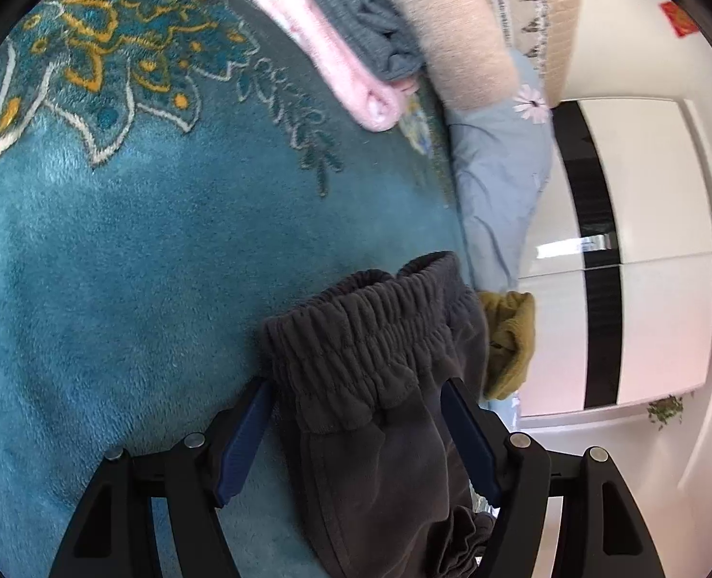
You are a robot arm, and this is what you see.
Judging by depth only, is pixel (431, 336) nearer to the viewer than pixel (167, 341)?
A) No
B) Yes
A
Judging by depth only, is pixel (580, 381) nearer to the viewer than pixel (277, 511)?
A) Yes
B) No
B
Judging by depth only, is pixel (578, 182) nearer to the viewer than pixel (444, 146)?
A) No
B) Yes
A
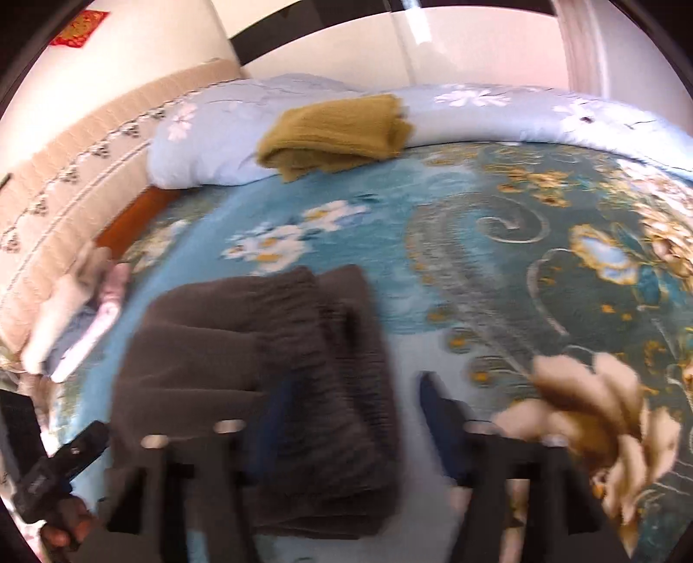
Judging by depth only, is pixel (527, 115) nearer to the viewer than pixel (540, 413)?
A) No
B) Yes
A
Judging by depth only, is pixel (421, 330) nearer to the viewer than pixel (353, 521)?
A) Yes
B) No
B
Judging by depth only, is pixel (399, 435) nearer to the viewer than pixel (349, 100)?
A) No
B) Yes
B
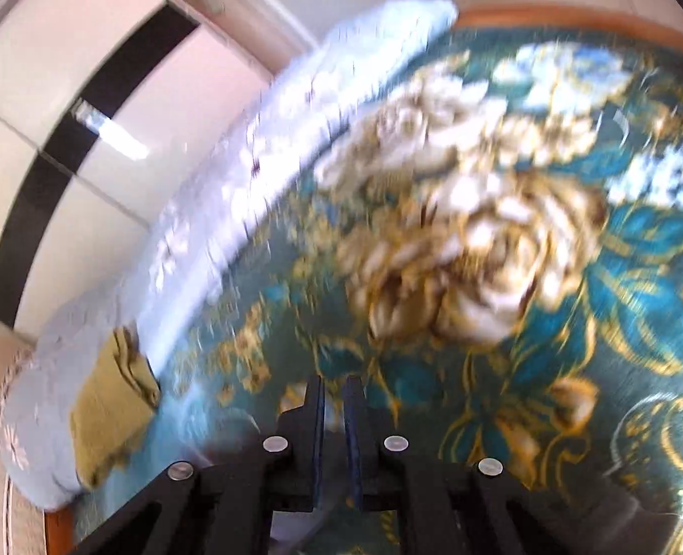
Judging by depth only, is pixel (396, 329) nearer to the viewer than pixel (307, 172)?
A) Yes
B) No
A
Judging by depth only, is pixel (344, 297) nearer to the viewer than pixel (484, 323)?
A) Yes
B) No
B
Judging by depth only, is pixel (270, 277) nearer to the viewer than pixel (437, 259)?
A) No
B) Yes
A
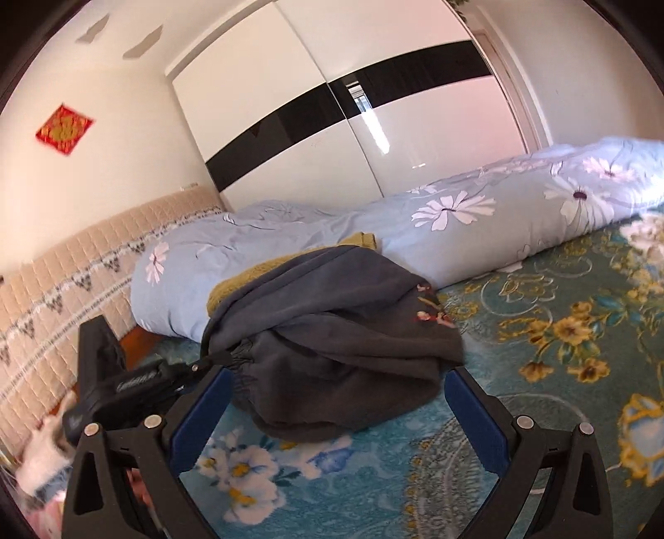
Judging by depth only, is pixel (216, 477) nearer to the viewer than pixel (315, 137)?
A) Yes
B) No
A
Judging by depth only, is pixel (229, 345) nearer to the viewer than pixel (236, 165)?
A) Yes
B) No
A
